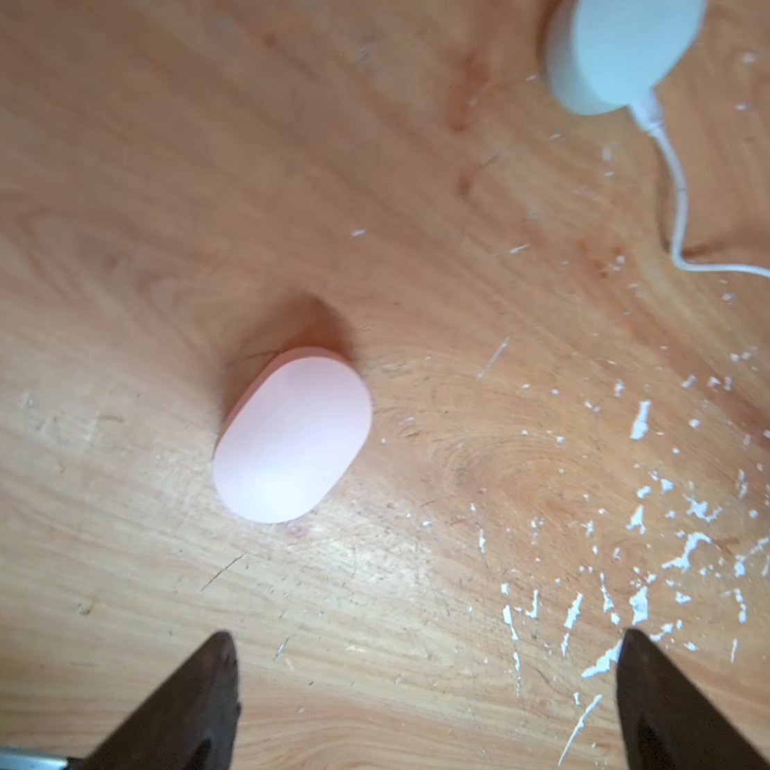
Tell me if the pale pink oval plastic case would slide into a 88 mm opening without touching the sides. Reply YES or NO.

YES.

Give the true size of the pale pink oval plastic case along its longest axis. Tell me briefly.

Approximately 59 mm.

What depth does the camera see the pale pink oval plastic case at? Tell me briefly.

About 153 mm from the camera.

